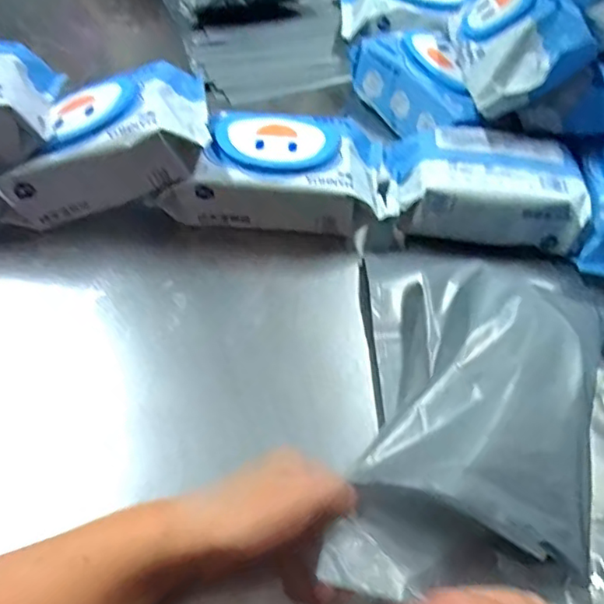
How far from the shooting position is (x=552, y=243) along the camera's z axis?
1.815 feet

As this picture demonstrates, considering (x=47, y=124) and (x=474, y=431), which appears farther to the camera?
(x=47, y=124)

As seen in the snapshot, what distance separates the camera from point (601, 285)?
0.546m

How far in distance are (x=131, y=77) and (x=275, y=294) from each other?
0.223m

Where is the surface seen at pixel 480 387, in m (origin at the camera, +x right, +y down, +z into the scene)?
(0.118, 0.056, 0.387)

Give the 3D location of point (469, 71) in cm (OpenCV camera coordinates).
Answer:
(15.4, -21.1, 53.9)

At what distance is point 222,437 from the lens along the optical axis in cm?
46.1

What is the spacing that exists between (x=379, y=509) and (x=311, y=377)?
134 mm

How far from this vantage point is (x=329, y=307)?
507 mm

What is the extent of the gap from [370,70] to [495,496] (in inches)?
18.94

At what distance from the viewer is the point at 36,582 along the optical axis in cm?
30.3

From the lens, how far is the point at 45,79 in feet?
1.691

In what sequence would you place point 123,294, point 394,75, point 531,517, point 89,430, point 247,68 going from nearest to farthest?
point 531,517
point 89,430
point 123,294
point 394,75
point 247,68

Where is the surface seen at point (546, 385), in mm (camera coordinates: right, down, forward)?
(160, 55, 385)

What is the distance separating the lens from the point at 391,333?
1.611 ft

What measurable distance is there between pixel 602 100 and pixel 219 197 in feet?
1.161

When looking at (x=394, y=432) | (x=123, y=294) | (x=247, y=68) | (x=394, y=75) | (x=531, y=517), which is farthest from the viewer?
(x=247, y=68)

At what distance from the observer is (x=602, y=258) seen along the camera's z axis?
1.730ft

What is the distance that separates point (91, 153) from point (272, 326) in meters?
0.206

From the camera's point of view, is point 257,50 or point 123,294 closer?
point 123,294

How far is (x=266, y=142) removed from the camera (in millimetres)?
522

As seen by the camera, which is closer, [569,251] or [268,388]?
[268,388]

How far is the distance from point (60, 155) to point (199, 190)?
4.55 inches
